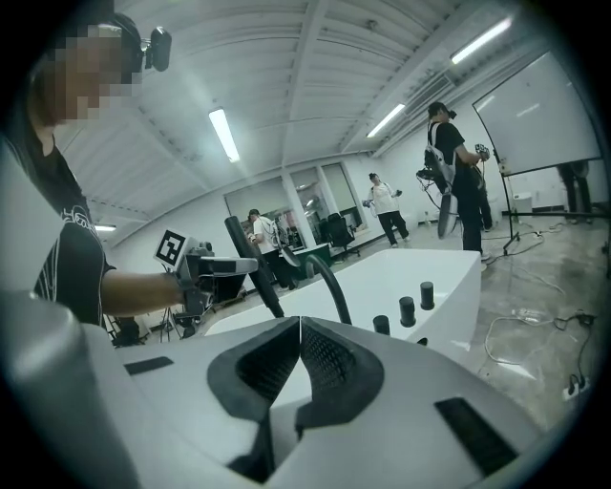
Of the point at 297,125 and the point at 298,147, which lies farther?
the point at 298,147

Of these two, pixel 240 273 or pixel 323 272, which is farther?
pixel 323 272

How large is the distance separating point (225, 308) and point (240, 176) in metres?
2.919

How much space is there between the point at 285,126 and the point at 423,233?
3.620 metres

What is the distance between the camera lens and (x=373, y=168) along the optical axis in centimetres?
382.1

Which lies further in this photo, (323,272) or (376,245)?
(376,245)

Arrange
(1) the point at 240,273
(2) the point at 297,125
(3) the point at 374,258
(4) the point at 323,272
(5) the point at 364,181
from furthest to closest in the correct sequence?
(5) the point at 364,181 → (2) the point at 297,125 → (3) the point at 374,258 → (4) the point at 323,272 → (1) the point at 240,273

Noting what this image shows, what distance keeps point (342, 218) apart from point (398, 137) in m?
2.551

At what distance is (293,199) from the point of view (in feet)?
11.177

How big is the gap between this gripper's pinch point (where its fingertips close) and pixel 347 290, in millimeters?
935

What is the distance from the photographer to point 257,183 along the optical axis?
3233 millimetres

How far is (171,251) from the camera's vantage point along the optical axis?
0.636 ft

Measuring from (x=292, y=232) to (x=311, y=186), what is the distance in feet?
4.299

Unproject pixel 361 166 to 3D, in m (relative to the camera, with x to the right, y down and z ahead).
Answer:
(1.646, -2.316, 3.738)

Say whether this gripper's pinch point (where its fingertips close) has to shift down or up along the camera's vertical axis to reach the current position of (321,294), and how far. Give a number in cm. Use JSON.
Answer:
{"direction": "down", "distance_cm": 27.0}

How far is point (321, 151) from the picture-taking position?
10.792 feet

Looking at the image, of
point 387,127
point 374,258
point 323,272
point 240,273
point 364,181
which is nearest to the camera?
point 240,273

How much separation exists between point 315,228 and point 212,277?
11.384 feet

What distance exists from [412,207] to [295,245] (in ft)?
11.427

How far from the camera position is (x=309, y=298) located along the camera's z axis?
90.9 cm

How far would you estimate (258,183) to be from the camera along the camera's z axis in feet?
10.678

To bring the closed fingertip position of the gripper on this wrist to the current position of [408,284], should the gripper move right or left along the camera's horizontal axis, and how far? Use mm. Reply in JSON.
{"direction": "right", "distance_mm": 721}

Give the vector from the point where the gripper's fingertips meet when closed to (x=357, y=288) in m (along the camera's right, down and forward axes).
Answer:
(0.376, 0.251, 0.849)

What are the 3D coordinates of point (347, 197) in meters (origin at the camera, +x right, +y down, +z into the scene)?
(1.173, -1.359, 3.819)

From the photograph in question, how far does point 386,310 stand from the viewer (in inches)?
38.28

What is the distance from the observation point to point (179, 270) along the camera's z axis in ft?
0.635

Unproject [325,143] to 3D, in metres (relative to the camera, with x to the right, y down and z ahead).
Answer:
(0.479, -2.445, 3.003)
